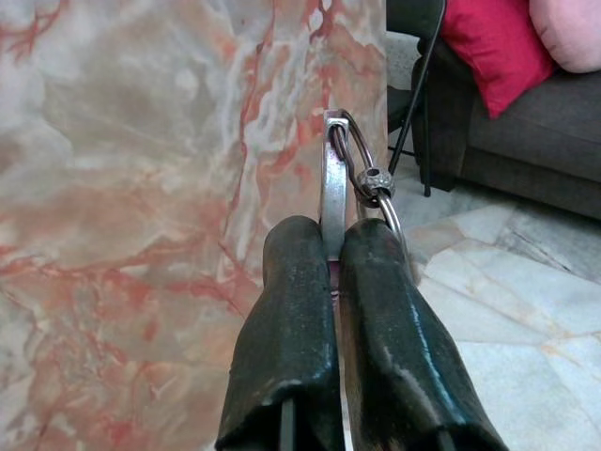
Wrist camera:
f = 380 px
[INFO] farther from lens, the spot at (x=16, y=36) or the flat metal key at (x=331, y=188): The spot at (x=16, y=36)
[INFO] depth at the spot at (x=254, y=315): 0.07 m
[INFO] the spot at (x=81, y=193) depth from viewpoint: 0.32 m
[INFO] straight-line distance the spot at (x=81, y=193) to the flat metal key at (x=331, y=188): 0.30 m
[INFO] straight-line distance the spot at (x=254, y=315) to the spot at (x=366, y=33): 0.59 m
